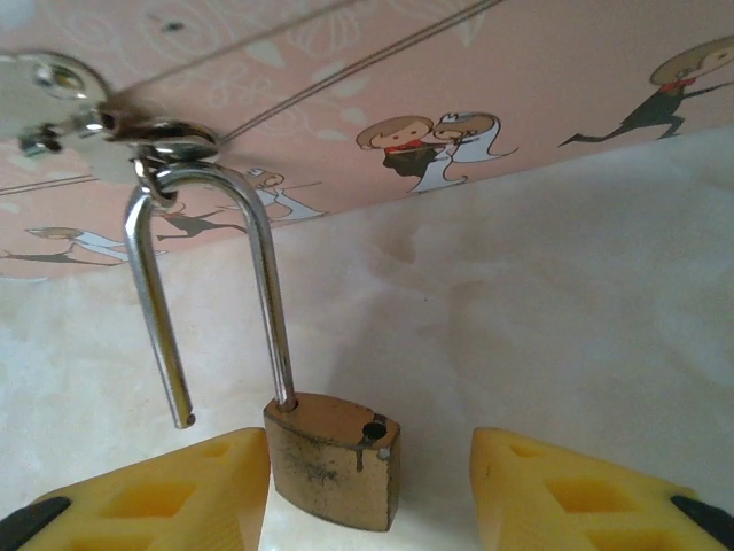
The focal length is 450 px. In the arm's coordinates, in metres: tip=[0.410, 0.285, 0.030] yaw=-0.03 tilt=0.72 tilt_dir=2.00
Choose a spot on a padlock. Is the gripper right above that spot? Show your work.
Padlock: pixel (335, 448)
Going straight down, the gripper lands at: (370, 451)
Error right in the picture ≈ -0.006 m
Error up in the picture ≈ 0.001 m
Picture right, in the arm's axes = (cos(yaw), sin(yaw)) = (cos(-0.03), sin(-0.03)) = (1.000, -0.030)
Picture up, in the arm's axes = (-sin(yaw), cos(yaw)) = (0.030, 1.000)
Move = error right · picture right + error up · picture up = -0.006 · (1.000, -0.030) + 0.001 · (0.030, 1.000) = (-0.006, 0.001) m
Goal = tip + move = (0.410, 0.285) + (-0.006, 0.001) = (0.404, 0.286) m
Distance to move = √((-0.006)² + 0.001²) = 0.006 m
Lined up (within 0.02 m)? 0.006 < 0.02, so yes
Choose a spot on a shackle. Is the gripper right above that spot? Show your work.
Shackle: pixel (156, 189)
Going straight down, the gripper lands at: (370, 451)
Error right in the picture ≈ -0.021 m
Error up in the picture ≈ 0.045 m
Picture right, in the arm's axes = (cos(yaw), sin(yaw)) = (cos(-0.03), sin(-0.03)) = (1.000, -0.030)
Picture up, in the arm's axes = (-sin(yaw), cos(yaw)) = (0.030, 1.000)
Move = error right · picture right + error up · picture up = -0.021 · (1.000, -0.030) + 0.045 · (0.030, 1.000) = (-0.020, 0.046) m
Goal = tip + move = (0.410, 0.285) + (-0.020, 0.046) = (0.390, 0.331) m
Distance to move = √((-0.020)² + 0.046²) = 0.050 m
Lined up (within 0.02 m)? 0.050 ≥ 0.02, so no
